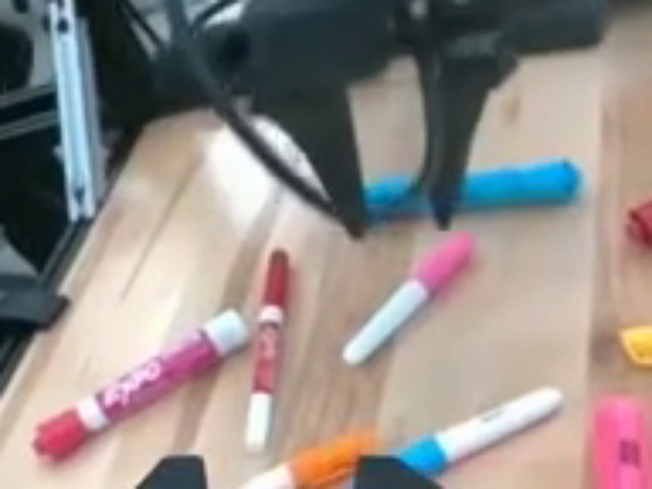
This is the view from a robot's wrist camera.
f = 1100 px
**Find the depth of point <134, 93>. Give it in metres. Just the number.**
0.782

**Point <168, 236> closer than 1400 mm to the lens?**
yep

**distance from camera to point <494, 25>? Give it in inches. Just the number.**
16.8

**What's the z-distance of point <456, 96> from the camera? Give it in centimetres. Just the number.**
43.1

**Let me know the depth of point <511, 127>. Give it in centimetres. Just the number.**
61.0

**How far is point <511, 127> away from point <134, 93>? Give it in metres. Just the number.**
0.294

